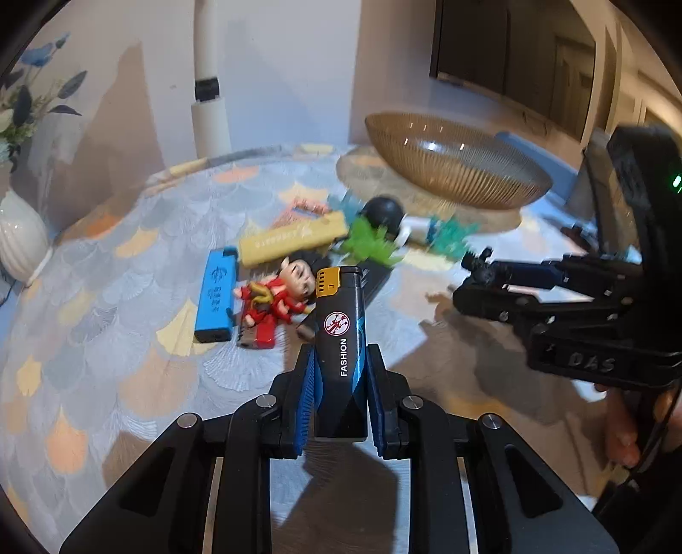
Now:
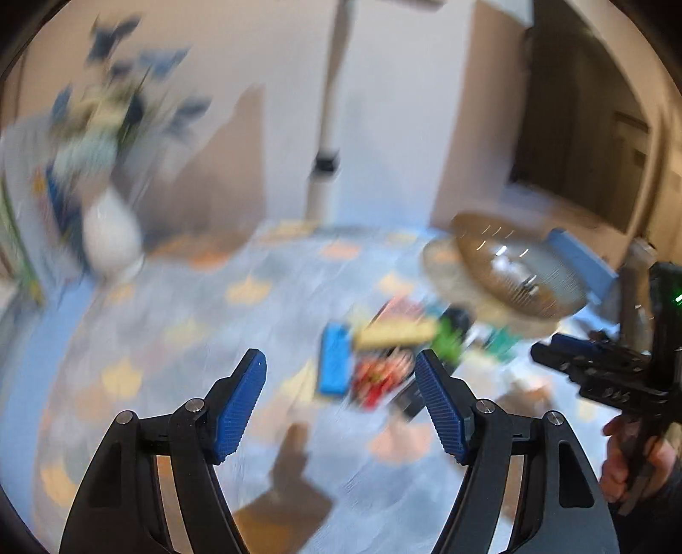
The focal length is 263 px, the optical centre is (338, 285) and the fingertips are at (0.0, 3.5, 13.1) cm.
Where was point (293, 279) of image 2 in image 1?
[179, 214]
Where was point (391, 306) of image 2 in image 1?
[288, 210]
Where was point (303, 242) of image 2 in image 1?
[194, 177]
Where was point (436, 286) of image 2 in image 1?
[355, 189]
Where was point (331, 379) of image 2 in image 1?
[209, 314]
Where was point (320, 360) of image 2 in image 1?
[201, 294]
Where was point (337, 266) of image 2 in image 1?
[230, 189]
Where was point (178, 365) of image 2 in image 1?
[66, 343]
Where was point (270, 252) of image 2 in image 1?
[160, 197]
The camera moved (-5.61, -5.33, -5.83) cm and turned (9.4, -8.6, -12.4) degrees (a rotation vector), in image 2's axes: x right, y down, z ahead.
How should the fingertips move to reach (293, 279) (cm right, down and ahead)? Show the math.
Match in image 1: (179, 214)
Lens distortion: too large to triangulate
Depth by eye ≈ 31.4 cm
Right of the camera = (x - centre x) × depth / focal length = (293 - 338) × 31.4 / 263 = -5.4 cm
Down from the camera = (y - centre y) × depth / focal length = (279 - 285) × 31.4 / 263 = -0.7 cm
Offset = (right, down, depth) - fingertips = (-5.4, -0.7, 31.4) - (0.0, 3.5, 13.1) = (-5.4, -4.2, 18.3) cm
Is that point where the fingertips would close? no
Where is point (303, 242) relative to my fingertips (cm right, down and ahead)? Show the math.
Match in image 1: (194, 177)
Lens distortion: too large to triangulate
Depth by eye ≈ 36.6 cm
Right of the camera = (x - centre x) × depth / focal length = (303 - 338) × 36.6 / 263 = -4.9 cm
Down from the camera = (y - centre y) × depth / focal length = (242 - 285) × 36.6 / 263 = -6.0 cm
Offset = (right, down, depth) - fingertips = (-4.9, -6.0, 36.6) - (0.0, 3.5, 13.1) = (-4.9, -9.5, 23.5) cm
Is that point where the fingertips would close? no
